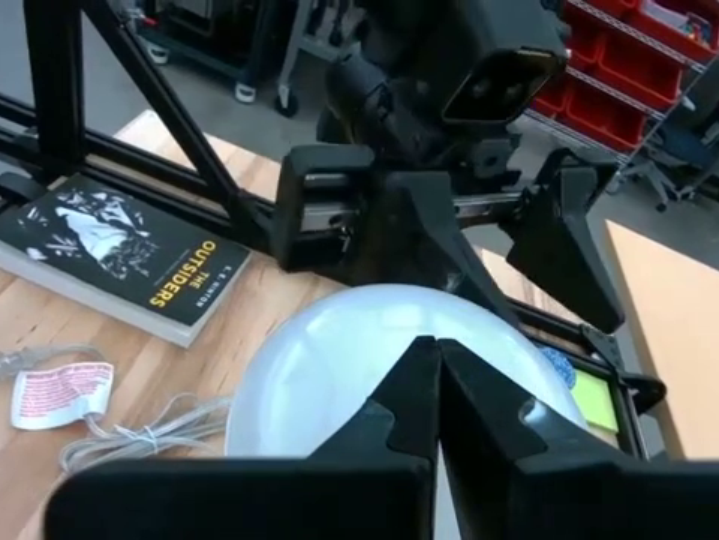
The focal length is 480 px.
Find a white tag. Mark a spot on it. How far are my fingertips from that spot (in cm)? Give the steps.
Where the fingertips would meet: pixel (438, 352), depth: about 10.9 cm
White tag: pixel (65, 392), depth: about 36.1 cm
Ahead = object depth - fingertip depth = 36.1 - 10.9 = 25.2 cm
Right of the fingertips: about -25.9 cm
Down from the fingertips: about 7.4 cm
Straight-line distance = sqrt(ahead^2 + right^2 + down^2) = sqrt(25.2^2 + (-25.9)^2 + 7.4^2) = 36.9 cm
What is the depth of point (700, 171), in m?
3.158
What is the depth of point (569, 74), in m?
2.724
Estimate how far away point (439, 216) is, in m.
0.191
